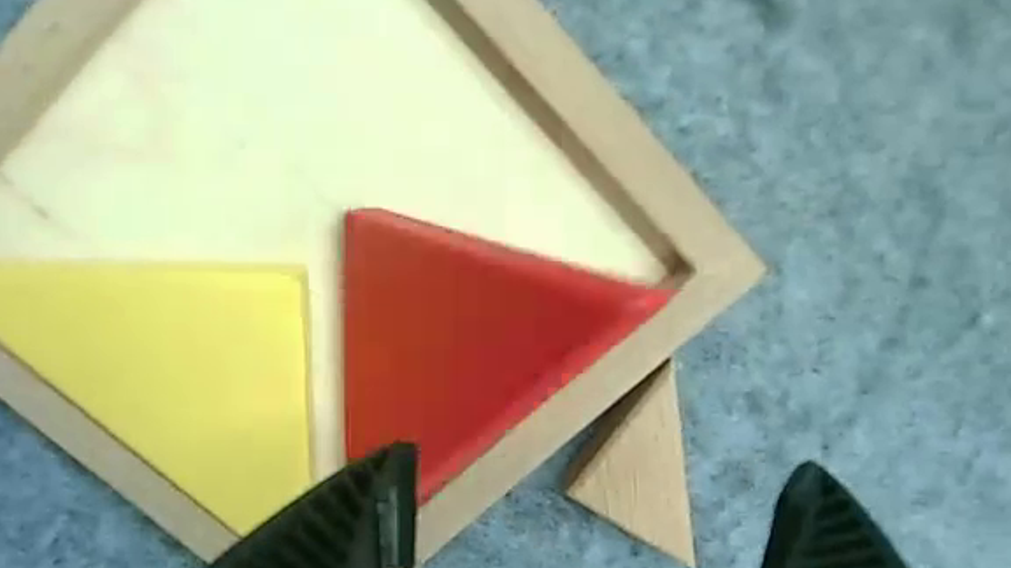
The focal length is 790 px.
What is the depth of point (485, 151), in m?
0.144
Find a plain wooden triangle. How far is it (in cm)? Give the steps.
Location: (641, 467)
Opposite edges: (566, 477), (683, 465)
Apparent span = sqrt((683 - 566)^2 + (477 - 465)^2) = 118 px
Physical span ≈ 2.3 cm
Distance from the camera = focal length * physical span / apparent span = 790 * 2.3 / 118 = 15.4 cm
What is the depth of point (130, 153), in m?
0.142
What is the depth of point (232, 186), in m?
0.144
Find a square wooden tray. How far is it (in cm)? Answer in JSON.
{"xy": [573, 90], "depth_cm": 13.5}
